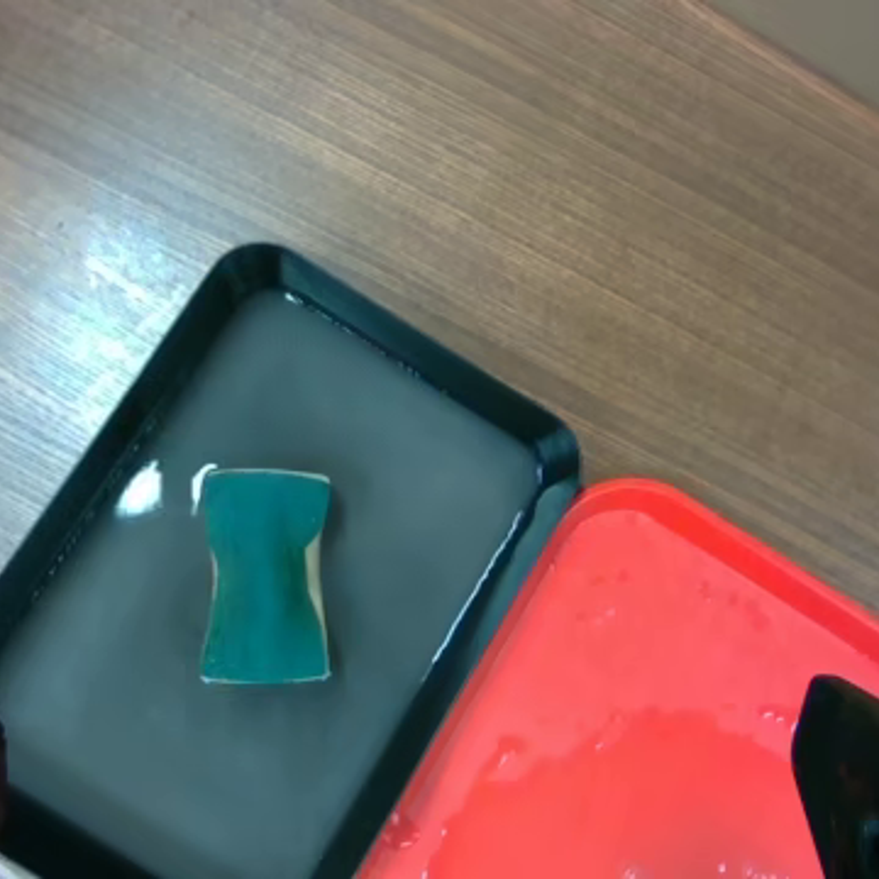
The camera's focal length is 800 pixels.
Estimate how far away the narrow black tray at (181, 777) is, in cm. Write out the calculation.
Physical span ≈ 19.5 cm
Opposite edges: (56, 494), (432, 731)
Span in pixels = sqrt((432 - 56)^2 + (731 - 494)^2) = 444 px
Distance from the camera = focal length * physical span / span in pixels = 800 * 19.5 / 444 = 35.1 cm
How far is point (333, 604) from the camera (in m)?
0.37
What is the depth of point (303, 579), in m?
0.34
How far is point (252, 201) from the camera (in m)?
0.40
